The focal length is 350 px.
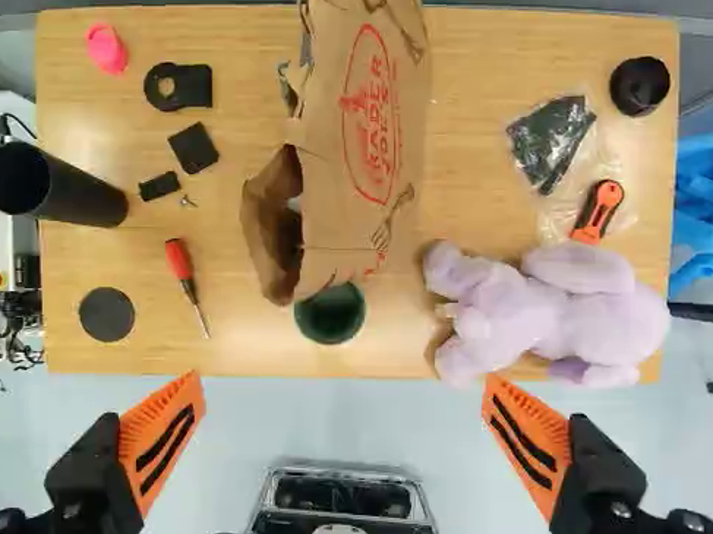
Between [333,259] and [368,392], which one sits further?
[368,392]

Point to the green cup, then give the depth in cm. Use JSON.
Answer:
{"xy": [331, 315], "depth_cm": 45.0}

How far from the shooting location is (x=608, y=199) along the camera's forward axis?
58.5 cm

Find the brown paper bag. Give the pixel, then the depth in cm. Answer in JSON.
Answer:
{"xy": [366, 129], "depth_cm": 40.8}

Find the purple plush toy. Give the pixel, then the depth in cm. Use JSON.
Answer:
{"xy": [549, 312], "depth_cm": 45.7}

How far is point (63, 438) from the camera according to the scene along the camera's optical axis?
3.918ft

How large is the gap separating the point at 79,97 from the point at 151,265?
11.58 inches

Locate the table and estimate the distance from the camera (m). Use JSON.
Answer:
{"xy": [476, 41], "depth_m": 0.603}

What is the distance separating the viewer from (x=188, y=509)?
3.933 feet

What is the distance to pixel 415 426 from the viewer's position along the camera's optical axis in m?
1.26

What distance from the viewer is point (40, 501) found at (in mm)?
1189

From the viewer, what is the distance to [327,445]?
1.24m

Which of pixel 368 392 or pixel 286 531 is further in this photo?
pixel 368 392

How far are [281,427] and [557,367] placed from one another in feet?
3.37

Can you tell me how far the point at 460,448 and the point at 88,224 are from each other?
131.9 centimetres

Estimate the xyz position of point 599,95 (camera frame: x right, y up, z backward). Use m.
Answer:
(0.389, 0.274, -0.607)

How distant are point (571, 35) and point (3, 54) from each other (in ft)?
3.55

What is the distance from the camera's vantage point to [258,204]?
0.993 ft

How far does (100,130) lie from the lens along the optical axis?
0.57 metres

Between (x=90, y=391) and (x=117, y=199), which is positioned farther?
(x=90, y=391)

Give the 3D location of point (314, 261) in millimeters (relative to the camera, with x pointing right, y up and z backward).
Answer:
(-36, 4, -286)
